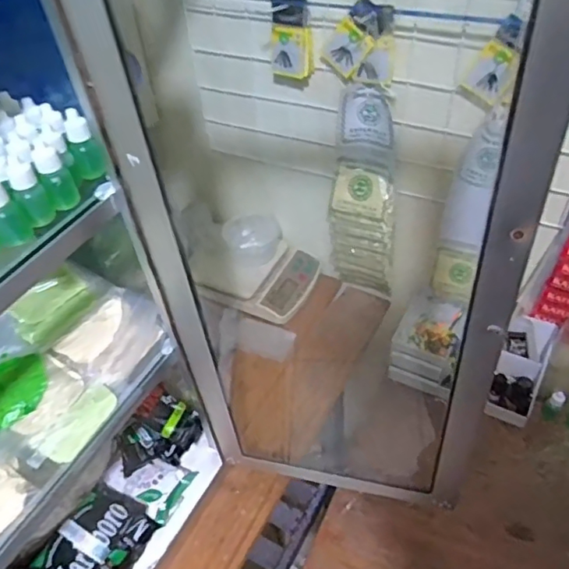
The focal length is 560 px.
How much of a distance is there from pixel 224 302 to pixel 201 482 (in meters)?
0.313

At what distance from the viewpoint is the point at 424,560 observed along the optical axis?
74.6 cm

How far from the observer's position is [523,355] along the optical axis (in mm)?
892

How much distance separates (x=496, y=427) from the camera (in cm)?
85.5

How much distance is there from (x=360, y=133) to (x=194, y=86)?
28.1 cm

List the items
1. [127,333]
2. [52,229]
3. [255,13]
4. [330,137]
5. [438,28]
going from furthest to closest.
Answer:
[330,137], [255,13], [438,28], [127,333], [52,229]

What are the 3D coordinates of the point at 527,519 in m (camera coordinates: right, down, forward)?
(0.336, 0.326, 0.771)

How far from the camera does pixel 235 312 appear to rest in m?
0.909

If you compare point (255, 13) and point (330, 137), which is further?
point (330, 137)

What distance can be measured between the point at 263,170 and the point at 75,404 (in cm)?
53.1

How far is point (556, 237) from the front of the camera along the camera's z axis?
0.778m

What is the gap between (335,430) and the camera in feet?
3.566

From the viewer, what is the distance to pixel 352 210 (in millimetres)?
845

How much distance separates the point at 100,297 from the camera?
602mm

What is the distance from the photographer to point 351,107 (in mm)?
767

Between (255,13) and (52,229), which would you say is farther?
(255,13)

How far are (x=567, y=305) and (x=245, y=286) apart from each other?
1.642 ft

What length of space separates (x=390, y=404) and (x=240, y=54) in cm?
58.8

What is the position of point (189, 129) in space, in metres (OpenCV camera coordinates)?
(-0.157, -0.255, 0.916)

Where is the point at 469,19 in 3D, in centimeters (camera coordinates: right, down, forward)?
(20.5, -29.4, 61.7)

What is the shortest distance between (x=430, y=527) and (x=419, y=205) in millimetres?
459

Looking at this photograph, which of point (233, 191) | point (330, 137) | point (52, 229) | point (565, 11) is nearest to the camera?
point (565, 11)

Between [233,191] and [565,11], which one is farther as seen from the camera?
[233,191]
